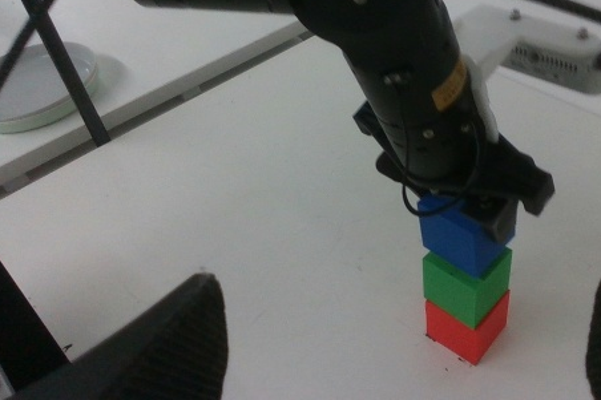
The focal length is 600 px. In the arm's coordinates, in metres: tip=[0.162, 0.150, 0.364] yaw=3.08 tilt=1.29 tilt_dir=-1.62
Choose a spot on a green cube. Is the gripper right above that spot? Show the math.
Green cube: pixel (464, 294)
Where the gripper would land: below the image
Gap right in the image: about 0.047 m
Gap up in the image: about 0.227 m
Image right, in the arm's axes = (cos(yaw), sin(yaw)) = (cos(3.08), sin(3.08)) = (-0.998, 0.062)
Image up, in the arm's axes = (-sin(yaw), cos(yaw)) = (-0.062, -0.998)
Move = gap right * image right + gap up * image up = 0.047 * (-0.998, 0.062) + 0.227 * (-0.062, -0.998) = (-0.061, -0.224) m
Target = tip + move = (0.162, 0.150) + (-0.061, -0.224) = (0.101, -0.074) m
Distance to move = sqrt((-0.061)^2 + (-0.224)^2) = 0.232 m
Lined up (within 0.02 m)? 0.232 >= 0.02, so no
